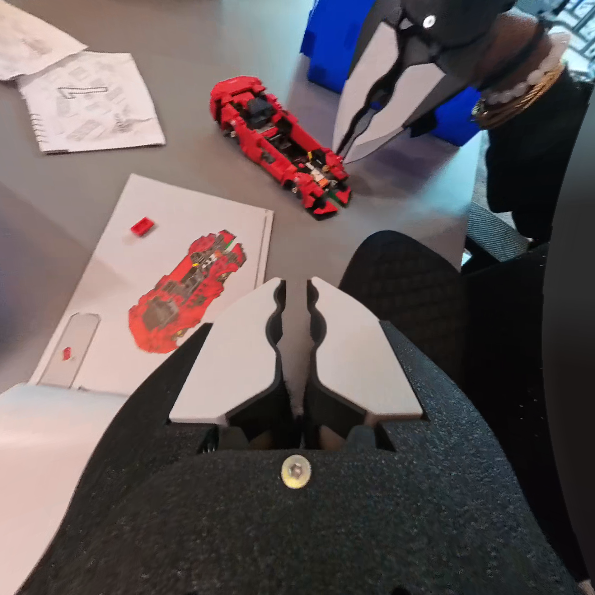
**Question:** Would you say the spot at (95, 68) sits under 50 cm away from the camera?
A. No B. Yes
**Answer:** B

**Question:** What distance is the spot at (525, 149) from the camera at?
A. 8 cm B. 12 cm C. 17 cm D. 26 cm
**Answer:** D

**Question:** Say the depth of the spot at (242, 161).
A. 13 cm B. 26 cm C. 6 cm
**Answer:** B

